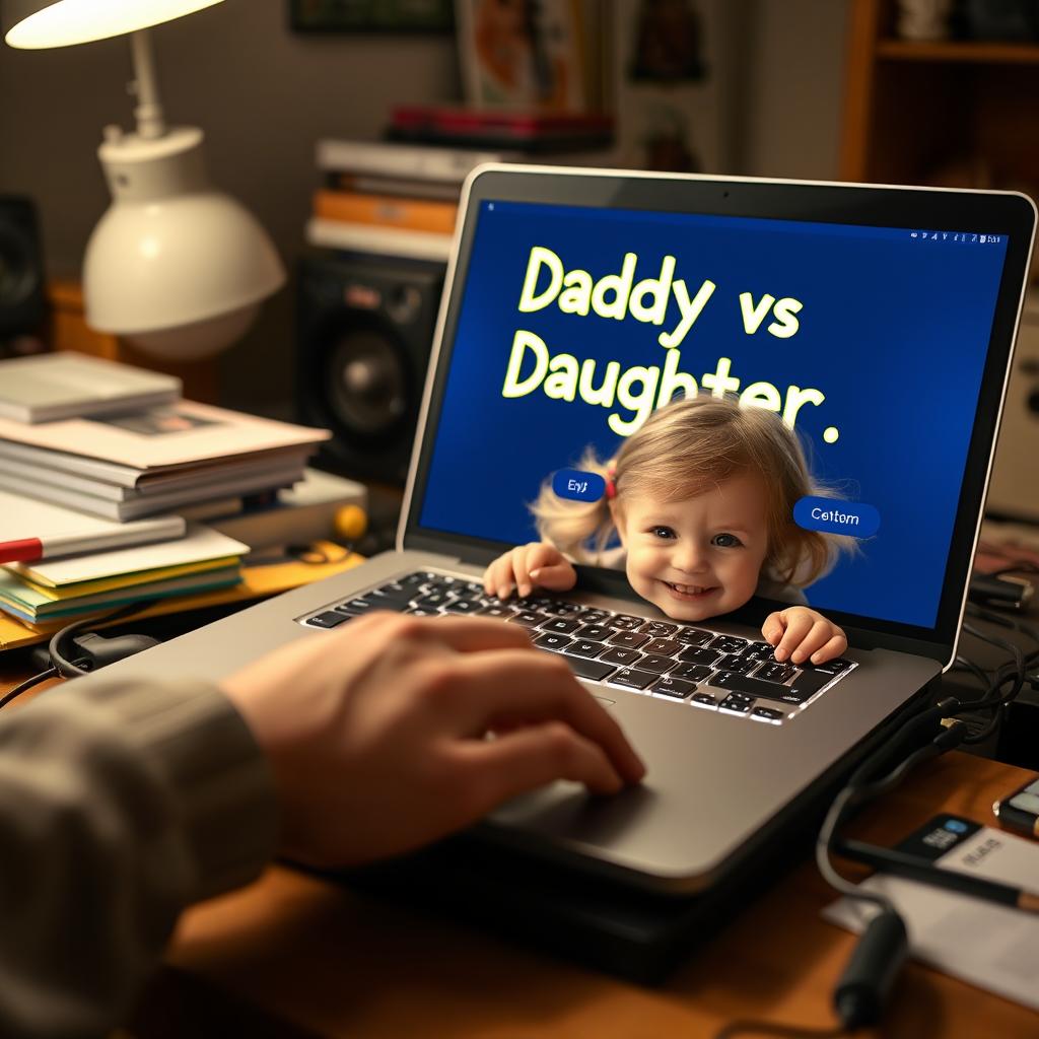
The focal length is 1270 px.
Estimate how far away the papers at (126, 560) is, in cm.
85.1
